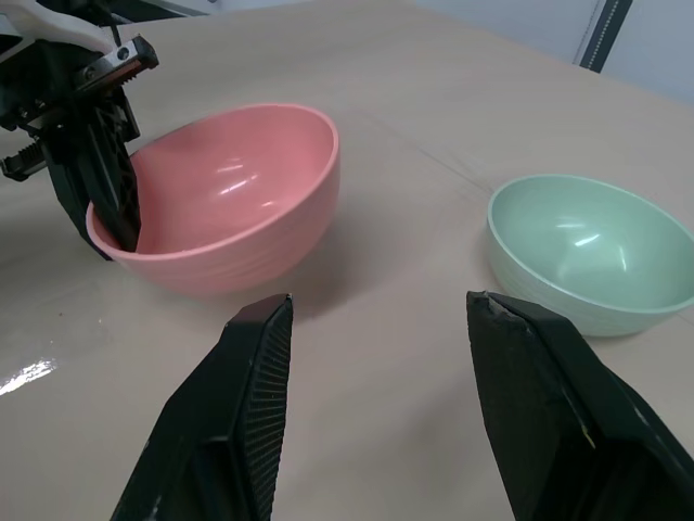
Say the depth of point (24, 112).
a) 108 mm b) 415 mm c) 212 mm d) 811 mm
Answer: c) 212 mm
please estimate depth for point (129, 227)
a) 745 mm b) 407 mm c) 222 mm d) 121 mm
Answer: c) 222 mm
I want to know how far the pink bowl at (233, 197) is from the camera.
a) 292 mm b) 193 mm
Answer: a) 292 mm
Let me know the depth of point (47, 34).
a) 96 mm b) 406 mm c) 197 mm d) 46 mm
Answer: c) 197 mm
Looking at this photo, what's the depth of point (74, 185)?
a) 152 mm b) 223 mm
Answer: b) 223 mm
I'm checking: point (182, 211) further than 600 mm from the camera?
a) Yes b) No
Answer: b) No
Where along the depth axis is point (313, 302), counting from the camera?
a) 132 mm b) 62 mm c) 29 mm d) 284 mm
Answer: d) 284 mm
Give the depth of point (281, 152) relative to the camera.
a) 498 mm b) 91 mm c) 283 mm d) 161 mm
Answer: c) 283 mm
